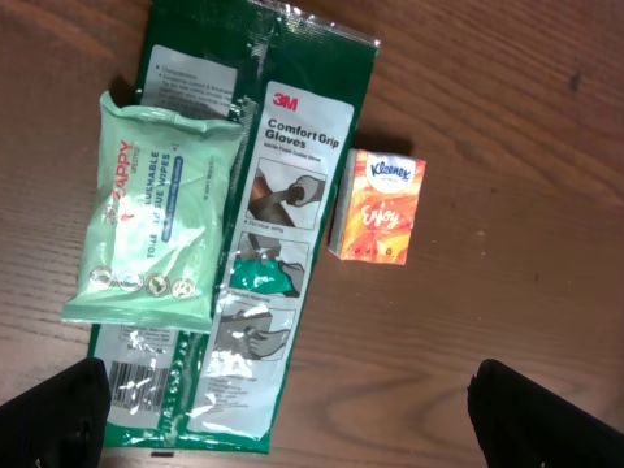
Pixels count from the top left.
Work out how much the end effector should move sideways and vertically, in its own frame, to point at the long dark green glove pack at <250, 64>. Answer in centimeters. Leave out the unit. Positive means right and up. -2.2, 5.3
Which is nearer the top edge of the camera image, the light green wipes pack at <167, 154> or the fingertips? The light green wipes pack at <167, 154>
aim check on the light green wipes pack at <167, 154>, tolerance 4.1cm Nope
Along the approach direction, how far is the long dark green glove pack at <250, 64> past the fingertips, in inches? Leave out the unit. 7.8
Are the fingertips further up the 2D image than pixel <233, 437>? Yep
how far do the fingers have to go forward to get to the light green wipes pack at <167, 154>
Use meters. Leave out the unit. 0.151
